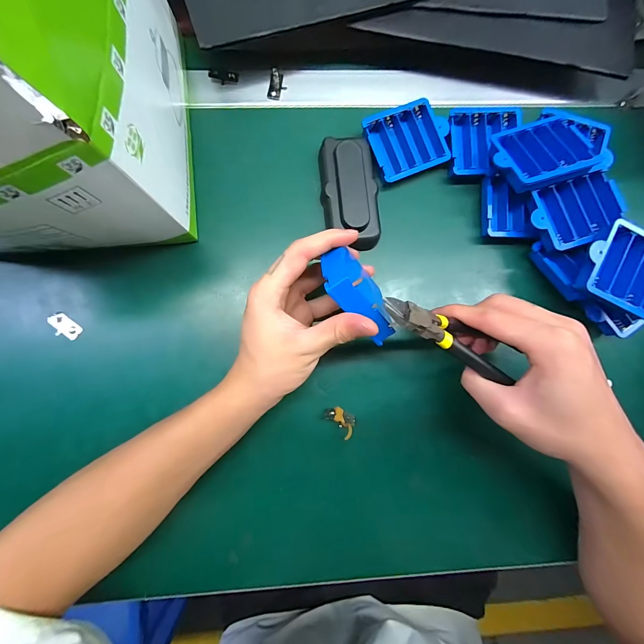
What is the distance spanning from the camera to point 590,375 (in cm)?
17.8

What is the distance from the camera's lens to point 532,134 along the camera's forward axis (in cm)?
27.4

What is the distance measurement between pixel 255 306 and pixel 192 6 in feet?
0.877

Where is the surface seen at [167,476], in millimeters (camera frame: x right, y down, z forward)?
(-112, 112, 218)

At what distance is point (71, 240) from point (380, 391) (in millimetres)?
270

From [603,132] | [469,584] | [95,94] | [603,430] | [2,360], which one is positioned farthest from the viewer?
[469,584]

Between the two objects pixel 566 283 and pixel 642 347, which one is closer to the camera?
pixel 566 283

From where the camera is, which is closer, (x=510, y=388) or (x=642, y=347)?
(x=510, y=388)

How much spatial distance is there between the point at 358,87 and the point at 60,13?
26.6 cm

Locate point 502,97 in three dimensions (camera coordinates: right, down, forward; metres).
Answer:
(0.200, -0.247, 0.330)

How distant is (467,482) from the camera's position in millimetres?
266

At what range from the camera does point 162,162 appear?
0.217 m

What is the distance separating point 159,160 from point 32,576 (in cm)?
28.5

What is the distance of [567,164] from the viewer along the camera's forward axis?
0.838 feet

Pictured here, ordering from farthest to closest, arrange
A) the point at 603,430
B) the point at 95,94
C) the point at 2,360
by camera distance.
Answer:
1. the point at 2,360
2. the point at 603,430
3. the point at 95,94

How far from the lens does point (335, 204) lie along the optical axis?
27.3cm

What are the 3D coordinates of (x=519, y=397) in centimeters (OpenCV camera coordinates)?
(12.9, 5.0, 19.5)

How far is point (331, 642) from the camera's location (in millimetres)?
299

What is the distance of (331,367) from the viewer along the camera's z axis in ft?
0.916

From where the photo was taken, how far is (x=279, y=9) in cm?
25.9

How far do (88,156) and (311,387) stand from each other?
21.9cm

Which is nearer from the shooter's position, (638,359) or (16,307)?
(16,307)

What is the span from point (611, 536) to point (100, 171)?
403mm
